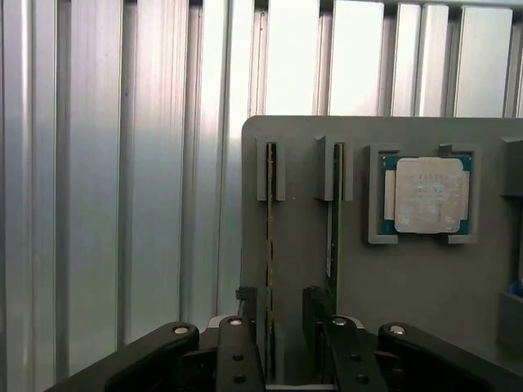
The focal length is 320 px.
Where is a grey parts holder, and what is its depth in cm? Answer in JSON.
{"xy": [423, 282], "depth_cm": 19.8}
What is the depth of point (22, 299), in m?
0.20
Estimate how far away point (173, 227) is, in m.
0.20
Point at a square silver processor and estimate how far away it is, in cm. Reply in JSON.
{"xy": [431, 200], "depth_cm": 18.2}
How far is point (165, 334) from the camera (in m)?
0.10
